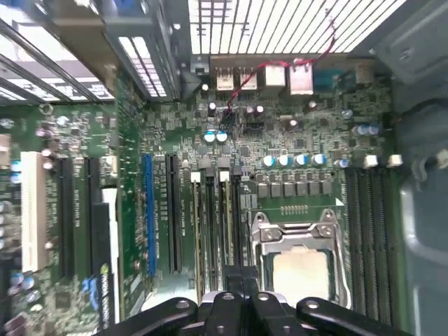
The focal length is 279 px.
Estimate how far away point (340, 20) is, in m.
0.151
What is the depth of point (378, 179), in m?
0.226
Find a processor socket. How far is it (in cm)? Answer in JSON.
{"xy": [297, 256], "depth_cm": 21.5}
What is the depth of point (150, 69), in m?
0.159
